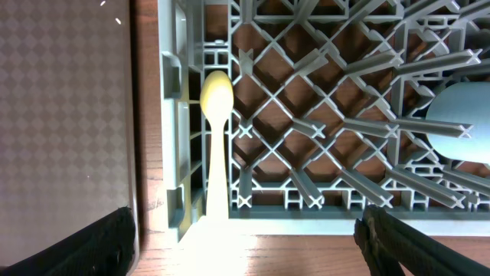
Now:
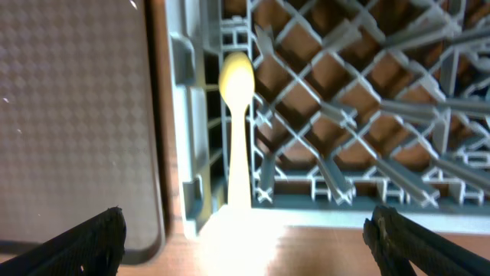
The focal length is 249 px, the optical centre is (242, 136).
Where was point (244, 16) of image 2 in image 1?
[225, 39]
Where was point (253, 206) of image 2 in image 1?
[230, 217]
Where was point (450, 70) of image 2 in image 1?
[398, 94]
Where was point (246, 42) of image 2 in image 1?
[226, 62]
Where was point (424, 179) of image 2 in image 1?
[382, 187]
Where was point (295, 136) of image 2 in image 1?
[270, 149]
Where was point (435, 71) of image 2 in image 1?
[386, 95]
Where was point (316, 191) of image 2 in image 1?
[289, 200]
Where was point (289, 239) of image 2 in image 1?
[263, 249]
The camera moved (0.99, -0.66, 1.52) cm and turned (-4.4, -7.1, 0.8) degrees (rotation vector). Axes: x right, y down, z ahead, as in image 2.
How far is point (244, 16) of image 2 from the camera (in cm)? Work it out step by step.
Same point in image 1: (225, 39)
Lens distortion: small
Corrected for the turn = (225, 39) rotated by (4.4, 7.1, -0.8) degrees = (254, 16)
Disparity in x = 254 - 244 = 10 px
Pixels from centre = 254 - 242 = 12 px
Depth = (focal length * move right - pixels from centre * move ahead) / disparity = (249 * 0.99 - 12 * 1.52) / 10 = (246.51 - 18.24) / 10 = 228.27 / 10 = 22.8 cm
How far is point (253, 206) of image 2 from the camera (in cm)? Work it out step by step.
Same point in image 1: (230, 217)
Lens distortion: small
Corrected for the turn = (230, 217) rotated by (4.4, 7.1, -0.8) degrees = (262, 196)
Disparity in y = 196 - 206 = -10 px
Pixels from centre = 196 - 136 = 60 px
Depth = (focal length * move down - pixels from centre * move ahead) / disparity = (249 * (-0.66) - 60 * 1.52) / (-10) = (-164.34 - 91.2) / (-10) = -255.54 / (-10) = 25.6 cm
